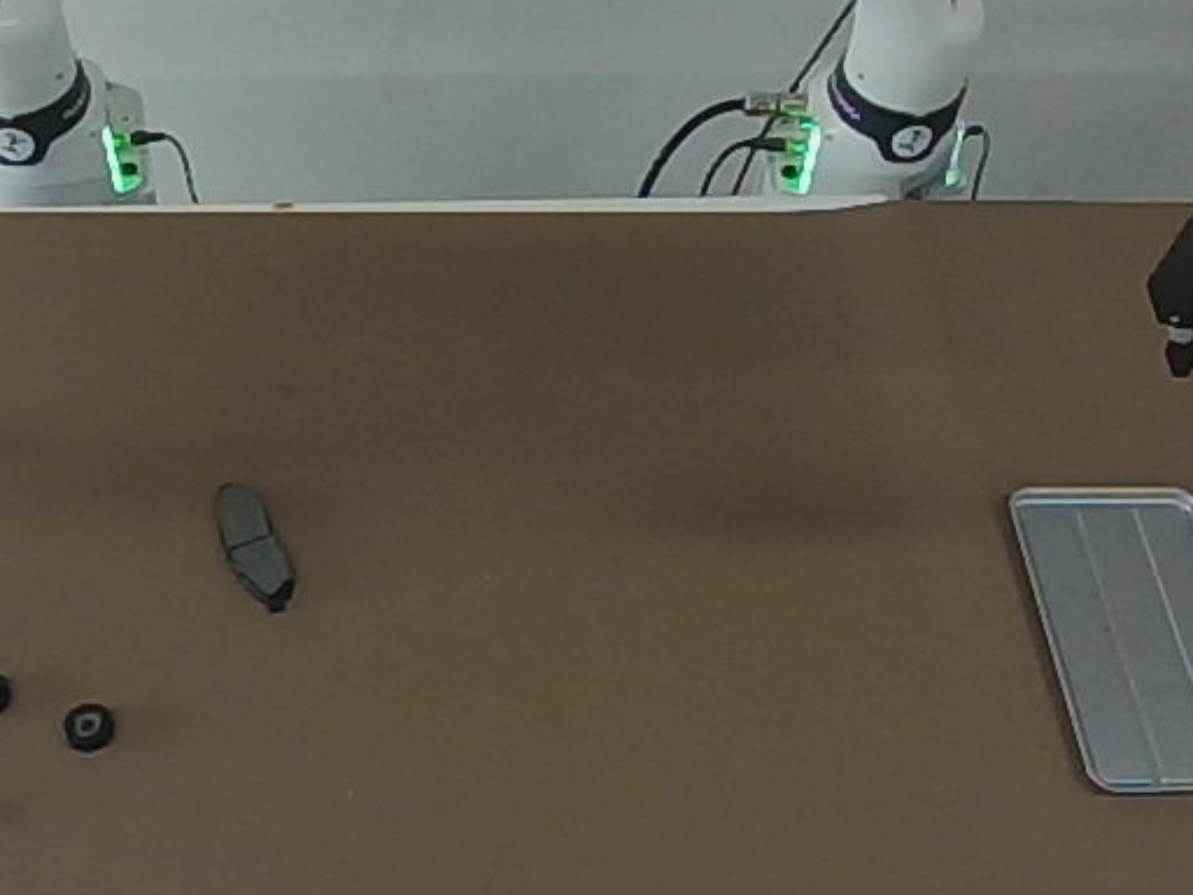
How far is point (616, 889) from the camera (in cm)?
89.3
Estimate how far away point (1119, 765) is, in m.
0.944
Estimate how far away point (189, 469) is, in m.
1.077
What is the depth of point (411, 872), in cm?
89.9
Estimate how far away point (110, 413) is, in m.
1.108
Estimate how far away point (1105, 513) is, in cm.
105.8
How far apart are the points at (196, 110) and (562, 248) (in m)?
0.903
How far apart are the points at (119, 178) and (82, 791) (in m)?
0.674
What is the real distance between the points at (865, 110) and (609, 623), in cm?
59.6
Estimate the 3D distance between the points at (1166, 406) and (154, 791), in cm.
82.1
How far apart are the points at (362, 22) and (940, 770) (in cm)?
127.2
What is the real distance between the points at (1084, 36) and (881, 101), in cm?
79.3
